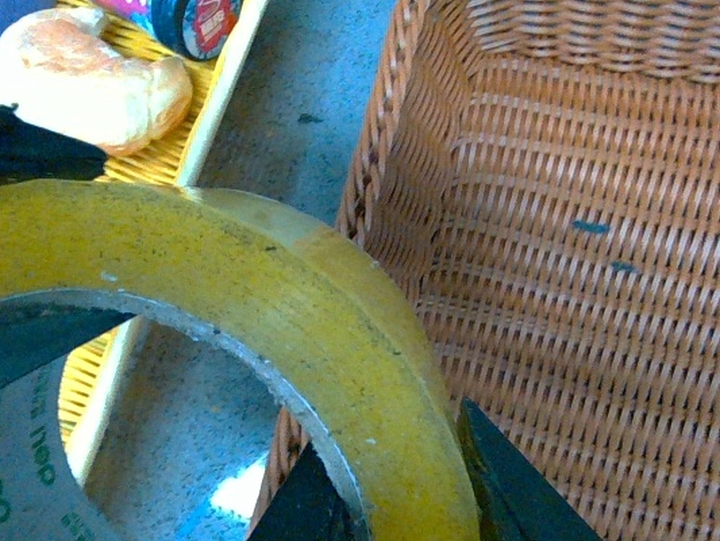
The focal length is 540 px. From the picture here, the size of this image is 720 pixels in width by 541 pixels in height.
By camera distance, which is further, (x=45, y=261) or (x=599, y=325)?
(x=599, y=325)

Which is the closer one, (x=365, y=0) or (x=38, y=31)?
(x=38, y=31)

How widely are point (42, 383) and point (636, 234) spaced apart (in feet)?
0.81

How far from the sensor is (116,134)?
256 millimetres

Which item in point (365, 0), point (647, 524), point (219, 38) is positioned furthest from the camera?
point (365, 0)

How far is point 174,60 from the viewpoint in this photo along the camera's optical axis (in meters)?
0.28

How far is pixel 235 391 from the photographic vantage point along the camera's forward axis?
0.27 meters

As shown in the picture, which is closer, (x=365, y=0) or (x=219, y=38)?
(x=219, y=38)

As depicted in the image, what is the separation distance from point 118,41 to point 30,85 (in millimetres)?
78

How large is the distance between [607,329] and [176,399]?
0.21 meters

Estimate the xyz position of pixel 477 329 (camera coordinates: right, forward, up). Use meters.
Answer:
(0.054, 0.248, -0.027)

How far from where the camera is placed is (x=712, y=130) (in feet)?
0.86

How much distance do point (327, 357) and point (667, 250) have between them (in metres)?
0.23

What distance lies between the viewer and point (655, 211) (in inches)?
10.05

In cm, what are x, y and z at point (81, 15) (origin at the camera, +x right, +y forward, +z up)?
(-14.7, 28.4, 13.5)

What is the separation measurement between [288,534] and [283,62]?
28.9cm

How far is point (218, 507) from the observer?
0.822 ft

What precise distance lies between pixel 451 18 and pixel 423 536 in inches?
9.53

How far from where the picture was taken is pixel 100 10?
11.57 inches

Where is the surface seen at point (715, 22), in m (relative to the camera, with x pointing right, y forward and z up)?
(0.159, 0.249, 0.111)

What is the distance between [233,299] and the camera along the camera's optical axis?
68 millimetres

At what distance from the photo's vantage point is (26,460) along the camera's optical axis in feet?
0.37

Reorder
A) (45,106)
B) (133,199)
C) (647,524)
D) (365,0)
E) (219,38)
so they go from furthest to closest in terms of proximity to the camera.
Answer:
(365,0), (219,38), (45,106), (647,524), (133,199)
